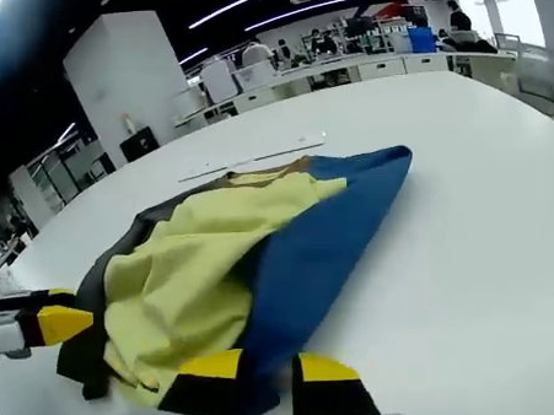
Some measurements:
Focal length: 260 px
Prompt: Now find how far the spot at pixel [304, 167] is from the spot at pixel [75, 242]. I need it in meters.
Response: About 0.573 metres.

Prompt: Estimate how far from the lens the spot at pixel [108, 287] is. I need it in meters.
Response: About 0.178 metres.

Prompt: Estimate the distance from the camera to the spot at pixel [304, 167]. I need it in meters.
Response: About 0.329 metres.

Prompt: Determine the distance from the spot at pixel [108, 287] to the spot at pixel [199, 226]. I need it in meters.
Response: About 0.098 metres.

